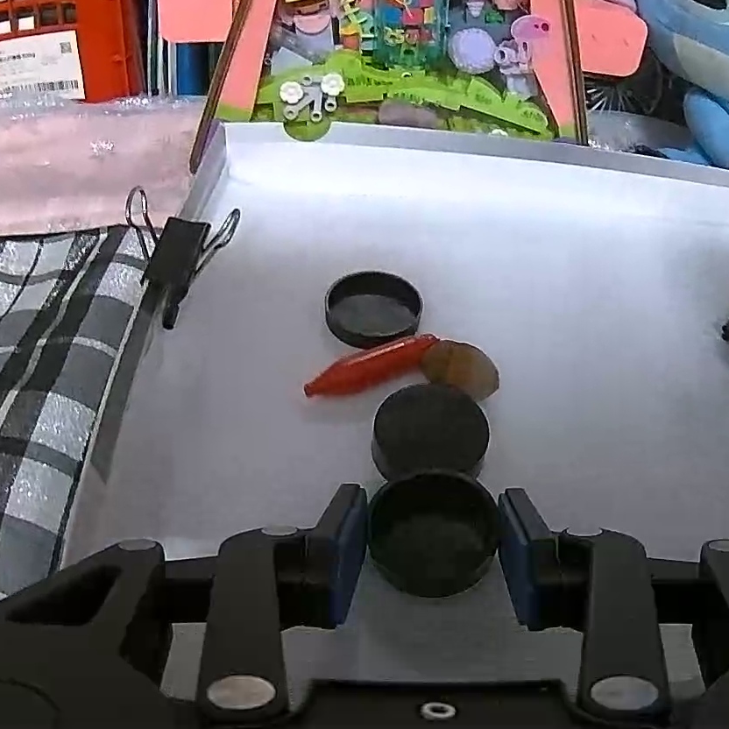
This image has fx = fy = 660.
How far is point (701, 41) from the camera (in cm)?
25.9
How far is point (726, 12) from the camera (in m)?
0.241
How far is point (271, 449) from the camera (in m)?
0.178
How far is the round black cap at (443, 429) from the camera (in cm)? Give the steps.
Actual size: about 3.2 cm
Edge pixels: (374, 434), (488, 426)
Size in pixels = sqrt((488 - 374)^2 + (434 - 426)^2) = 114 px
Depth = focal length * actual size / size in pixels = 660 * 3.2 / 114 = 18.5 cm
